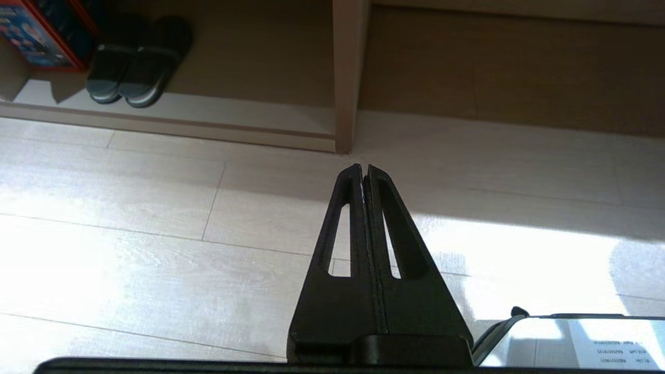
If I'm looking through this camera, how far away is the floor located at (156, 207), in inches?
approximately 30.0 inches
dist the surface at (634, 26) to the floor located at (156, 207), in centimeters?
approximately 135.0 centimeters
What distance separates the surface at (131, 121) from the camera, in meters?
approximately 0.804 meters
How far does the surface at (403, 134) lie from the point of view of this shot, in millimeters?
approximately 824 millimeters
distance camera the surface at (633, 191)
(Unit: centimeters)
approximately 74.5 centimeters
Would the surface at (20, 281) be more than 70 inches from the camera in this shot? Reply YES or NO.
NO
